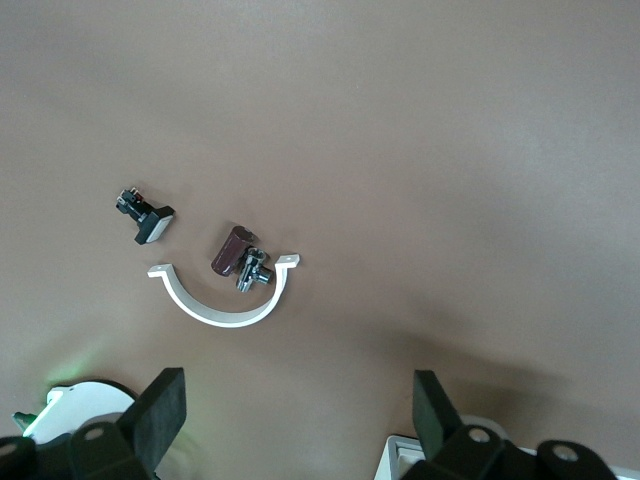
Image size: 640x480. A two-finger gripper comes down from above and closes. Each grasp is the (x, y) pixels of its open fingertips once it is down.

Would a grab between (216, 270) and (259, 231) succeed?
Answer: Yes

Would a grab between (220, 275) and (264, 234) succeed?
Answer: Yes

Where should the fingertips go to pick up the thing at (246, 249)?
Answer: [[215, 245], [266, 289]]

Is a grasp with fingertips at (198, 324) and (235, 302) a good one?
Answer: Yes

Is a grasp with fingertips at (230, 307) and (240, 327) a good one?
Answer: Yes

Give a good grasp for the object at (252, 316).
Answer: [[235, 303], [266, 323]]

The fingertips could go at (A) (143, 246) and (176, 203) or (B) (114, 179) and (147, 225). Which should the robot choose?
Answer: A

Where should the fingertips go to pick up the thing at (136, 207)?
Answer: [[122, 185], [164, 240]]

